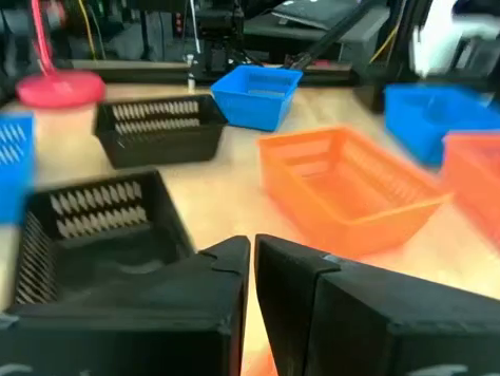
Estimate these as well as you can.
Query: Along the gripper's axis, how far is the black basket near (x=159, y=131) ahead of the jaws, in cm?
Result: 30.3 centimeters.
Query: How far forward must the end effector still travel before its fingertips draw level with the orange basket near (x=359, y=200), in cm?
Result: 25.3 centimeters.
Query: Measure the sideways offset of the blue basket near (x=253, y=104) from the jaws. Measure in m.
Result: 0.037 meters right.
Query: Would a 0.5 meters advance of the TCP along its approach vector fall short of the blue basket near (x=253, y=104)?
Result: Nope.
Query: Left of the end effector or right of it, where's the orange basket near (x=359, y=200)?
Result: Right.
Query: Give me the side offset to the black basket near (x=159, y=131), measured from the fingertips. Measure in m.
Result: 0.082 meters left.
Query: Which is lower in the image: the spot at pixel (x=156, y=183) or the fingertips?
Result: The fingertips.
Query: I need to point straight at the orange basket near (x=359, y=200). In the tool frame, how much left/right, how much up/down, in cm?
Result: 14.1 centimeters right, then 7.9 centimeters down.
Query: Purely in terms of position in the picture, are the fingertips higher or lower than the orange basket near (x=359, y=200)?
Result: Lower.
